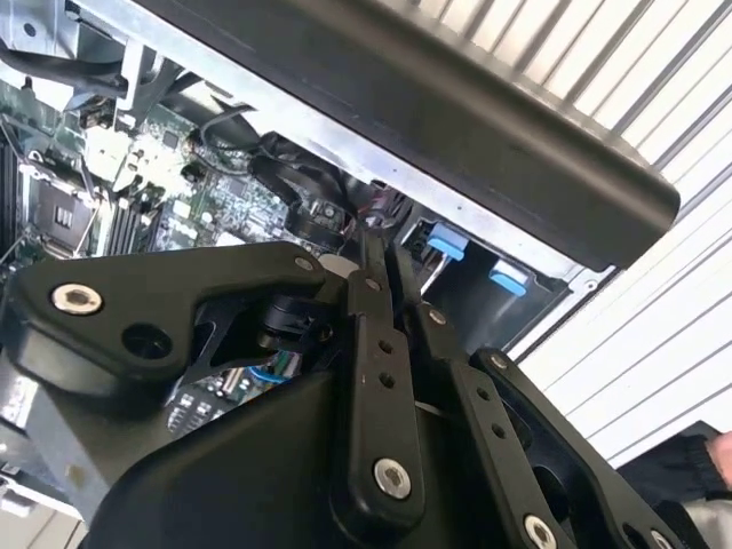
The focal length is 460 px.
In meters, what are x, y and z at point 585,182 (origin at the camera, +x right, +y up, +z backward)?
(0.078, 0.032, -0.158)

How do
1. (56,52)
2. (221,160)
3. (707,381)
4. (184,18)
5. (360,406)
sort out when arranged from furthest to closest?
1. (707,381)
2. (221,160)
3. (56,52)
4. (184,18)
5. (360,406)

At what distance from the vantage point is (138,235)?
0.369 m

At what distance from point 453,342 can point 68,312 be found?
8.7 centimetres

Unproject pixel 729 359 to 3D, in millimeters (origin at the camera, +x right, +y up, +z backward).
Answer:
(305, -73, -374)

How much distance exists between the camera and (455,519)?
0.072 m

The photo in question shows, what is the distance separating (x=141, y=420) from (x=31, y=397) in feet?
0.052

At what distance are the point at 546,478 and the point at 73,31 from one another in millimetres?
284

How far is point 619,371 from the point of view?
40.0 cm

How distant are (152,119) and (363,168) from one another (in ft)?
0.796

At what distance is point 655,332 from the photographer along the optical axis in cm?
37.1

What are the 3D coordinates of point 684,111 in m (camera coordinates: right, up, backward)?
(0.200, 0.101, -0.280)

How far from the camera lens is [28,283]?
67 millimetres

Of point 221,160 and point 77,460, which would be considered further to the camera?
point 221,160

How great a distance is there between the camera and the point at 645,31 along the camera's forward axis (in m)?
0.260

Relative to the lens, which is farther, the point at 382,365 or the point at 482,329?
the point at 482,329

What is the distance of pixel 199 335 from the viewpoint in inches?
3.71

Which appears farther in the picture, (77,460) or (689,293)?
(689,293)

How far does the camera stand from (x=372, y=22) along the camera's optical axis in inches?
5.72

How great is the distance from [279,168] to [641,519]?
29.6 cm

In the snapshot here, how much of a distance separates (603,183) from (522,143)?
33 millimetres

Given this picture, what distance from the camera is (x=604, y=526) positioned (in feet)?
0.263

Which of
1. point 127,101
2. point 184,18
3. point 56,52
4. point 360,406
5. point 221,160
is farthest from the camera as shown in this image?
point 221,160
